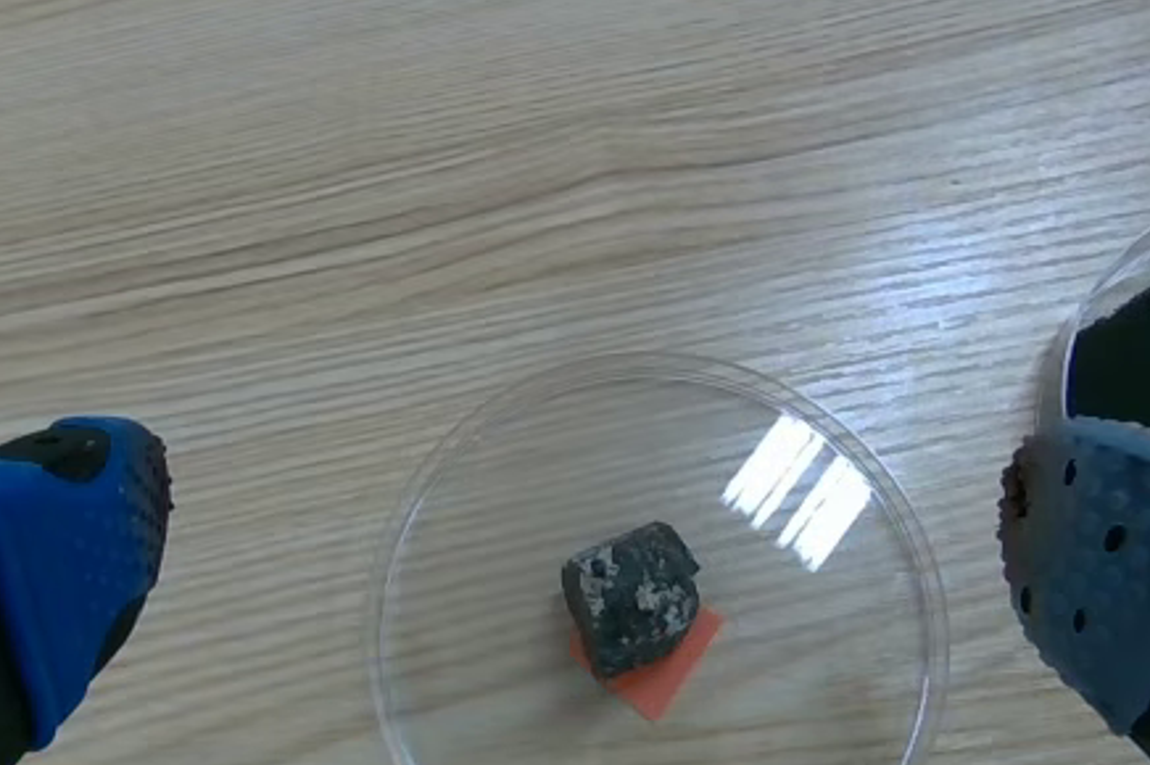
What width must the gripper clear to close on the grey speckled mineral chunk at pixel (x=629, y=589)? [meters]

About 0.02 m.

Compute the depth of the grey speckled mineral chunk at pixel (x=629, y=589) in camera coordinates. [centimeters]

About 16 cm.

